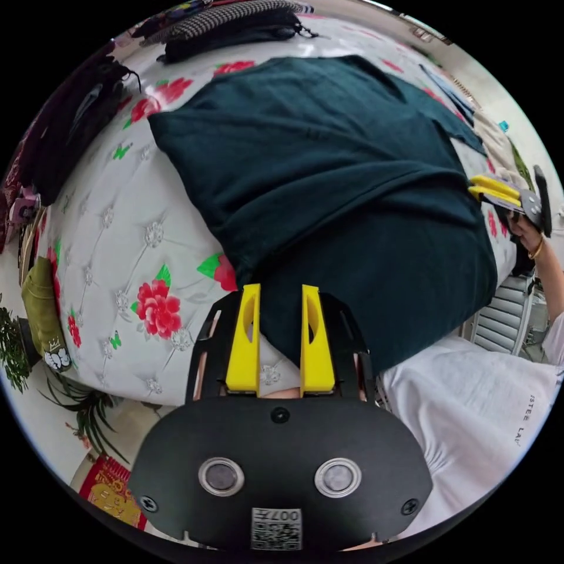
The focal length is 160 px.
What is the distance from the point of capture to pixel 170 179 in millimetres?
187

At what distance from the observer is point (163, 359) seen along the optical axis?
0.217 metres

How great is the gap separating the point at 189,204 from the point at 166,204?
43 millimetres

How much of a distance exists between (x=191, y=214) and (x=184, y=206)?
0.019 m

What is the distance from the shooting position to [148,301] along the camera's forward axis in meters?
0.210

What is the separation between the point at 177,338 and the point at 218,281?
0.116m

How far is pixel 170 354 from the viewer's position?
21.7 cm

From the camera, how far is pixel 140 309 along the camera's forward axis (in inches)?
8.28

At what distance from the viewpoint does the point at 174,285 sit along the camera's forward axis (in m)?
0.210

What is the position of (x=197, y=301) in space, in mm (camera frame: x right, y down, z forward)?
(-127, 21, 214)

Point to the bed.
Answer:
(117, 235)

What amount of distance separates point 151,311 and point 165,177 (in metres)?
0.217

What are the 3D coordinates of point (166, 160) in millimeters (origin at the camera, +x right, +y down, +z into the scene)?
(-198, -209, 181)

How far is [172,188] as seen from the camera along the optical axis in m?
0.190

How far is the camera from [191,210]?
0.650 ft
